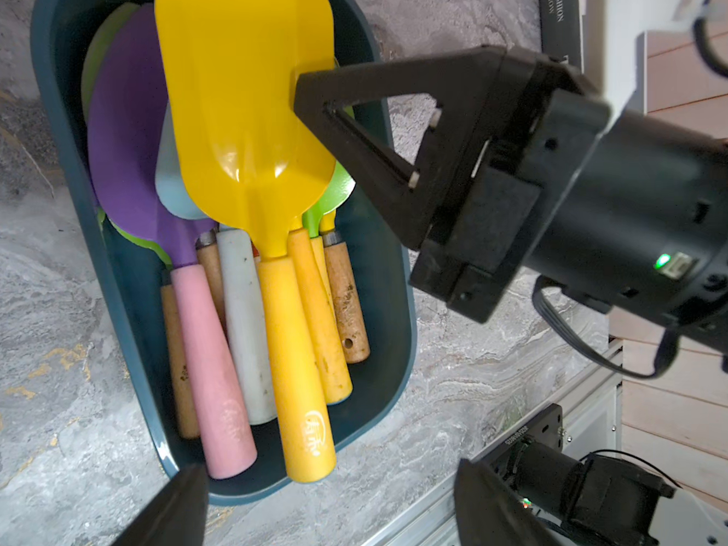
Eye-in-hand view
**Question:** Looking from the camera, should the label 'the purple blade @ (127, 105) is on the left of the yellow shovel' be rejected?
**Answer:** no

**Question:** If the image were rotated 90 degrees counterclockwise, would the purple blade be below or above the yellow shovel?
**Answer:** below

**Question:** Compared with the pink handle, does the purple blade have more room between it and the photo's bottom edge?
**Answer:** yes

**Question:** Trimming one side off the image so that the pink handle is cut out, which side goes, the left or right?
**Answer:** left

